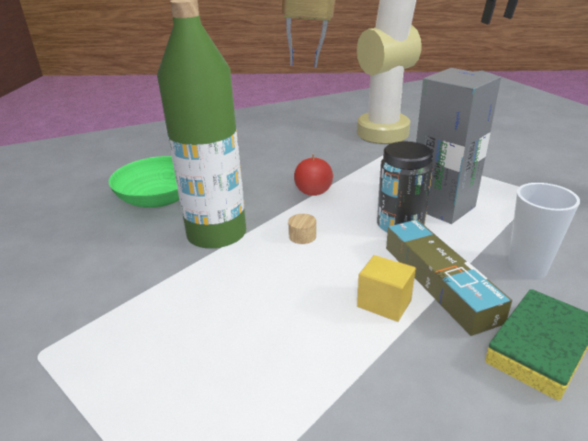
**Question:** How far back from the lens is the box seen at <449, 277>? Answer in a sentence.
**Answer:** From where the picture was taken, the box seen at <449, 277> is about 53.4 cm away.

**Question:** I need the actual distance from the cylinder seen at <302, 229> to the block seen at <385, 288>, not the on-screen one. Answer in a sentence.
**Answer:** The real-world distance between the cylinder seen at <302, 229> and the block seen at <385, 288> is approximately 17.4 cm.

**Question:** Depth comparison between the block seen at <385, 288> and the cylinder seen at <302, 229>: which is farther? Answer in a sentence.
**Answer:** Of the pair the block seen at <385, 288> and the cylinder seen at <302, 229>, the one farther out is the cylinder.

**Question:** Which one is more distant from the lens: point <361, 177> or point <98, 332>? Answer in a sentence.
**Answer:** Of point <361, 177> and point <98, 332>, the more remote from the camera is point <361, 177>.

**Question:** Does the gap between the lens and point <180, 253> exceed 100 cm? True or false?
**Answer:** False.

